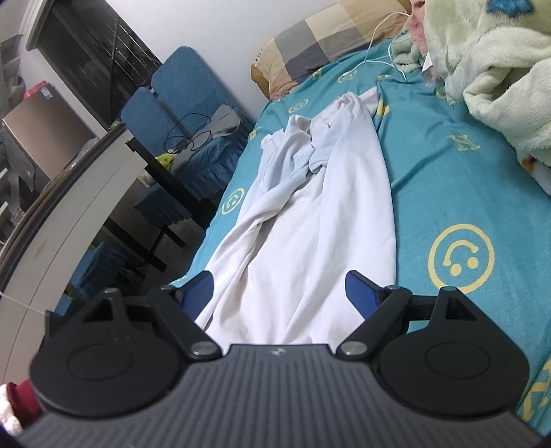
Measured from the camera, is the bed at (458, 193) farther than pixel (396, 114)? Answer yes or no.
No.
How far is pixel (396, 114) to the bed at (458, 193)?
23.3cm.
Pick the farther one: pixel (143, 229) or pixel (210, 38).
Pixel (143, 229).
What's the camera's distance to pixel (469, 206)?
23.0cm.
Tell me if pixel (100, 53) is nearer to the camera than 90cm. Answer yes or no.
No.
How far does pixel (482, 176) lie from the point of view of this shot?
25.0cm.
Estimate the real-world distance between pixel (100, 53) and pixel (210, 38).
97.9cm.
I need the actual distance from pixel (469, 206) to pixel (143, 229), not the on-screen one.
197.8cm.
